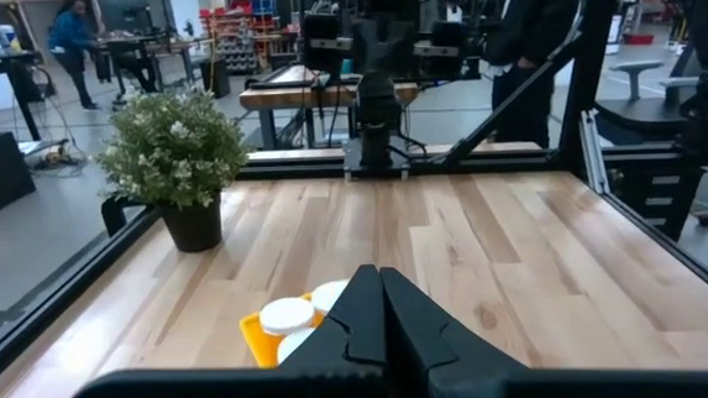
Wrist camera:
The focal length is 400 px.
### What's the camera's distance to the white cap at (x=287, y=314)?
32.0 centimetres

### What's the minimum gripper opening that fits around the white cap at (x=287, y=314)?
4.4 centimetres

